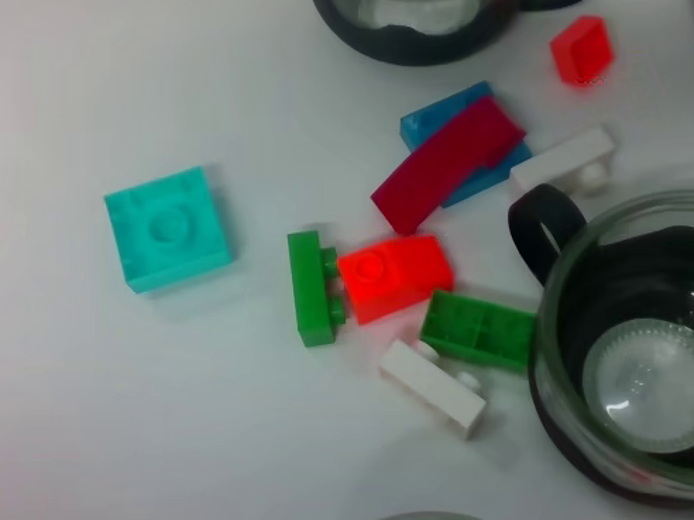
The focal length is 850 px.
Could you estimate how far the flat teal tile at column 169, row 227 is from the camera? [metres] The flat teal tile at column 169, row 227 sits about 0.265 metres away.
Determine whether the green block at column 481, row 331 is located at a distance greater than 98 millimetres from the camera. yep
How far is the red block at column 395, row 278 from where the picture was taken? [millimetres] Looks like 245 millimetres.
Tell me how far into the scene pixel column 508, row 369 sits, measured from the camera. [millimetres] Close to 246 millimetres.
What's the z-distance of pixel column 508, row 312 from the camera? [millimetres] Pixel column 508, row 312 sits about 243 millimetres away.
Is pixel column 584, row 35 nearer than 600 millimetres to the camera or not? yep
